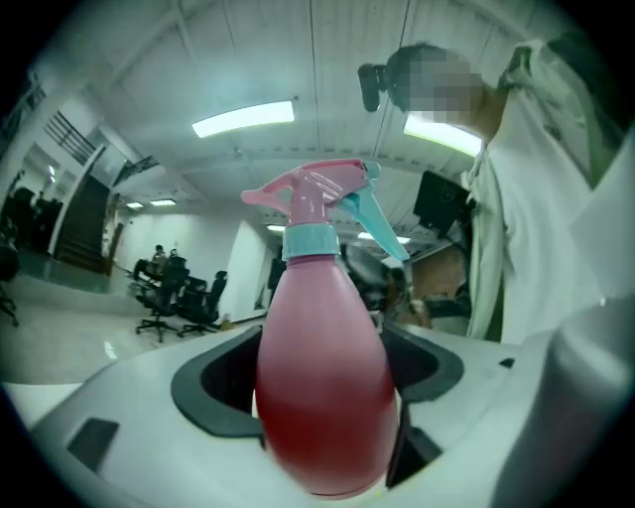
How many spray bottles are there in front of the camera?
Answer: There is one spray bottle.
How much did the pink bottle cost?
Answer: Can't tell from the photo.
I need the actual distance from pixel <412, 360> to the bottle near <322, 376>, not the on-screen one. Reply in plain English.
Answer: 5.1 cm
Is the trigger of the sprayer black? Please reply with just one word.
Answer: No
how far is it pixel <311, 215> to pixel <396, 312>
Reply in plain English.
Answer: Around 17.8 cm.
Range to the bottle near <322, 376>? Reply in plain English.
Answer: About 6.6 cm from the camera.
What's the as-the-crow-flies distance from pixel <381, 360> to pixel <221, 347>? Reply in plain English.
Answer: 9.3 cm or so.
